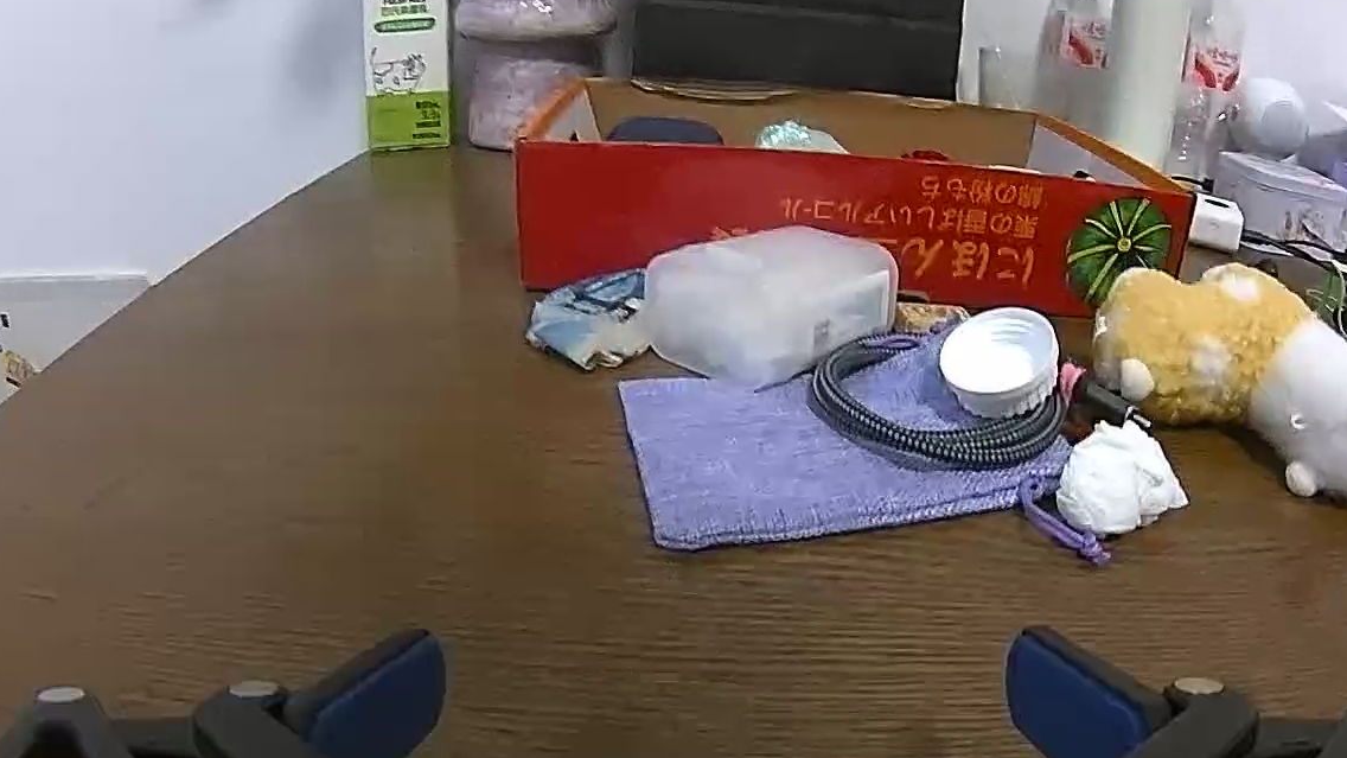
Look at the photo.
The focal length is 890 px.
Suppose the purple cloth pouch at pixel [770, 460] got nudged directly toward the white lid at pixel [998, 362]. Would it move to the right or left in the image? right
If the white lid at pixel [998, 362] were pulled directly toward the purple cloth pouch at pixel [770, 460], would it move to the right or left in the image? left
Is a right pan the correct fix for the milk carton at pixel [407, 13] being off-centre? no
